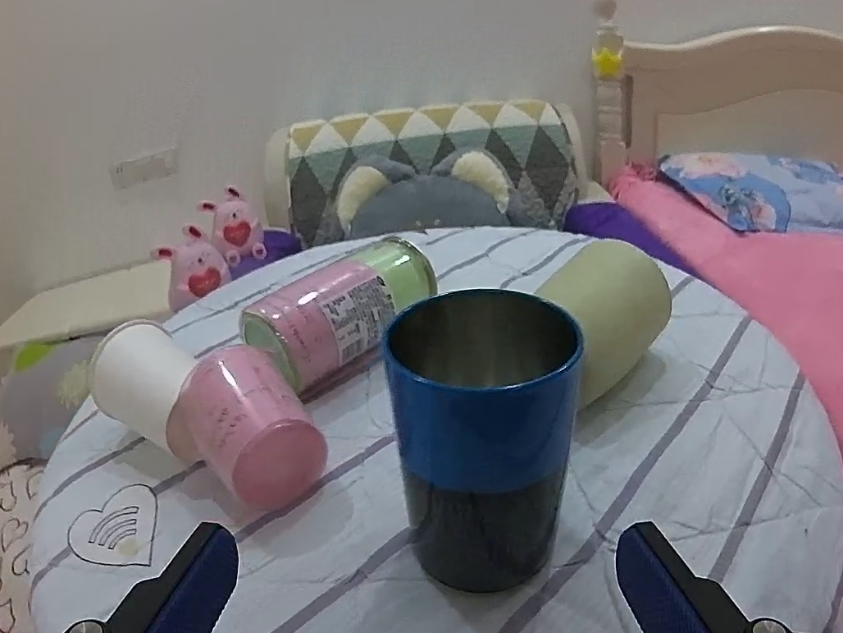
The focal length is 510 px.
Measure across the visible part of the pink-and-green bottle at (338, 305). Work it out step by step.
Actual size: about 6.4 cm
Opposite edges: (316, 271), (368, 351)
Size in the image = sqrt((368 - 316)^2 + (351 - 271)^2) = 95 px
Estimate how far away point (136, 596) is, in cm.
7.8
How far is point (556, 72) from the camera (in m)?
1.075
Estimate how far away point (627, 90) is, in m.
1.062
